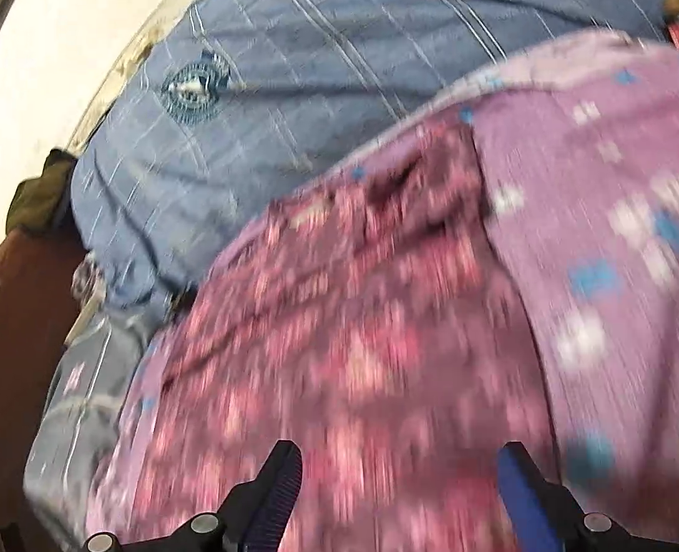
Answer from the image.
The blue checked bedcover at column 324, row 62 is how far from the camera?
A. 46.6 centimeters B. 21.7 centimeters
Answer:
A
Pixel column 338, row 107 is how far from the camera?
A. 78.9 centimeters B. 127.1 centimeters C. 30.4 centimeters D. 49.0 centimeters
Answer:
D
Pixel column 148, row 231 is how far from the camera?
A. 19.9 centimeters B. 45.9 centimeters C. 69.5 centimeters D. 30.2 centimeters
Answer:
C
